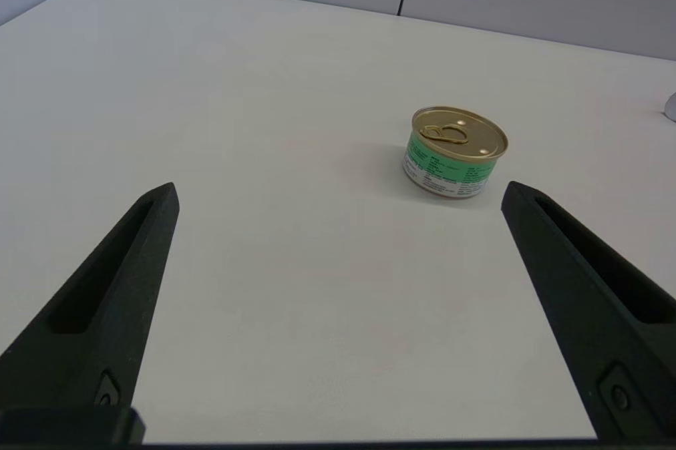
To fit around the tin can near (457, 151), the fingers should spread 5.9 centimeters.
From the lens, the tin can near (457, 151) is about 28.4 centimeters away.
